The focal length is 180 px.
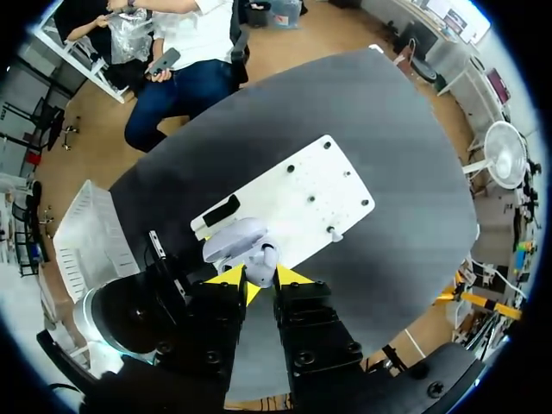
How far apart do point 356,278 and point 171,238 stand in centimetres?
35.4

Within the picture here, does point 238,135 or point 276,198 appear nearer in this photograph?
point 276,198

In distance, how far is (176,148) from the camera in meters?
0.326

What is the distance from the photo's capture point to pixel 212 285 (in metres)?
0.089

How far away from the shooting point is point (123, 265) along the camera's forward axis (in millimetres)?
269

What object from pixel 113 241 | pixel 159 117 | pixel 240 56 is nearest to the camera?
pixel 113 241

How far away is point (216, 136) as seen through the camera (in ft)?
1.059

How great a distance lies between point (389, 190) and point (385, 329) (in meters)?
0.315

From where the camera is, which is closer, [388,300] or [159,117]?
[388,300]

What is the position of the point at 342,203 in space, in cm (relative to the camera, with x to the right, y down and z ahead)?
(13.1, 0.3, 29.2)

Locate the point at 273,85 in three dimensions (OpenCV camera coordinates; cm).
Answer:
(1.6, -24.1, 32.8)

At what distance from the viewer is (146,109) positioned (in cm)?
58.3

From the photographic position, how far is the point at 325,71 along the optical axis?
0.326 m

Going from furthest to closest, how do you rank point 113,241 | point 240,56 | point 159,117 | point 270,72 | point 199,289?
point 270,72, point 159,117, point 240,56, point 113,241, point 199,289

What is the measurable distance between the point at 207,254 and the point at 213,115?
0.309 meters

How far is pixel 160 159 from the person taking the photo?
32.7cm

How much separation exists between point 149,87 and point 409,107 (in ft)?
3.159

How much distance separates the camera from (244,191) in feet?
0.994

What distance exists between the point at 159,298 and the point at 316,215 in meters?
0.254

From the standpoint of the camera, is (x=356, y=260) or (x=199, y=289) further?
(x=356, y=260)

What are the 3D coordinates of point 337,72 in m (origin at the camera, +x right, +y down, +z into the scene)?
(0.167, -0.299, 0.324)

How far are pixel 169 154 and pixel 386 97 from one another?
1.674 ft

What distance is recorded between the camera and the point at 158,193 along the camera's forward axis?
0.320 meters
